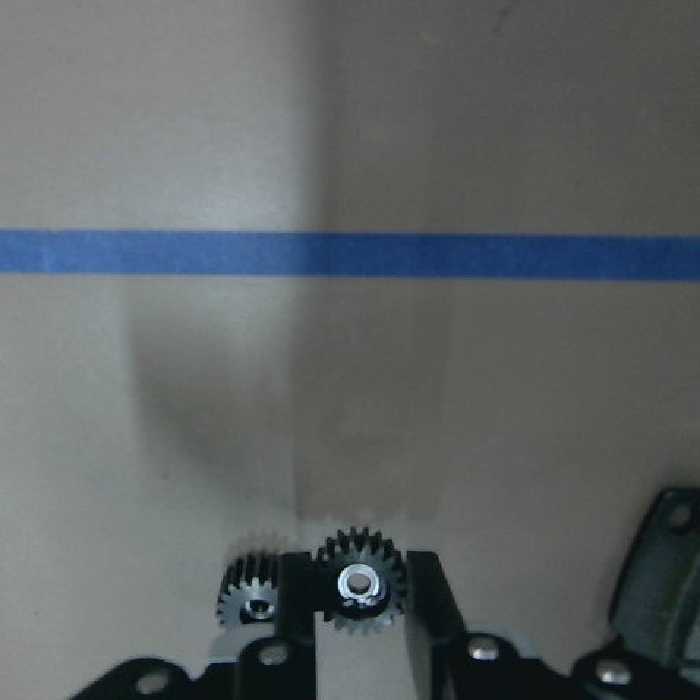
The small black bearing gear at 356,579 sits 9 mm from the gripper's fingertips.
